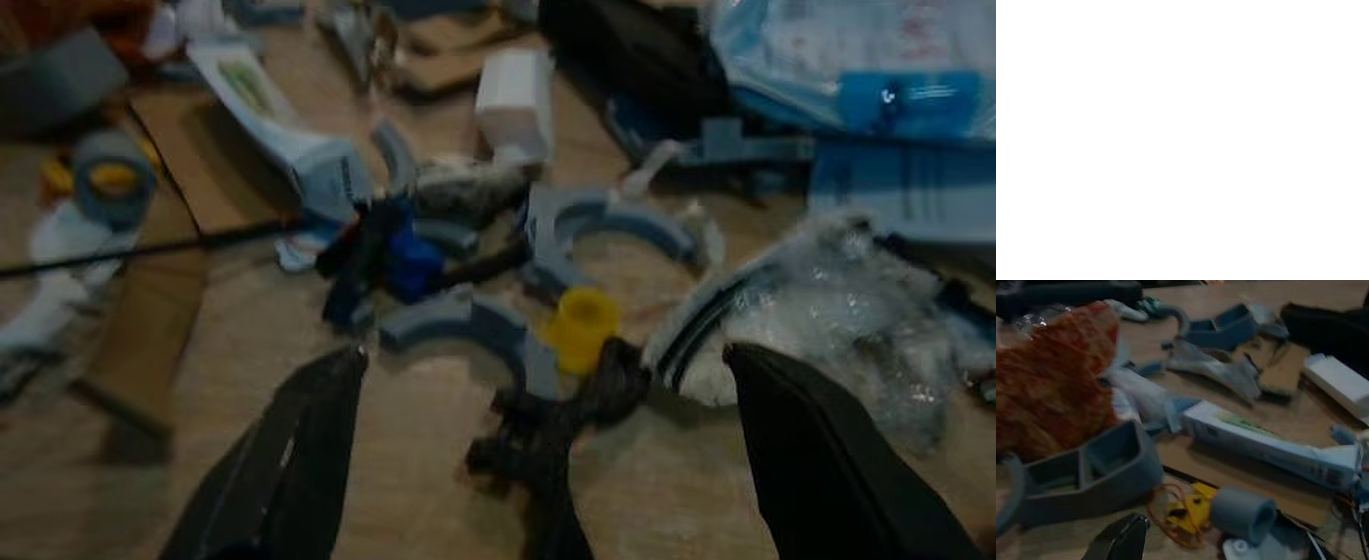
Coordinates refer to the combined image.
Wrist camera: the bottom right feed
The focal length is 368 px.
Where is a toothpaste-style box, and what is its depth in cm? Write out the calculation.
Position in the image: (1266, 441)
Edge pixels: (1182, 420), (1359, 472)
Span in the image = sqrt((1359 - 1182)**2 + (472 - 420)**2) = 184 px
True span ~ 12.7 cm
Distance from the camera = focal length * true span / span in the image = 368 * 12.7 / 184 = 25.4 cm
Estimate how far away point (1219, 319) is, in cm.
43.0
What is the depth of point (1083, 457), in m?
0.24
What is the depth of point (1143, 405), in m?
0.30
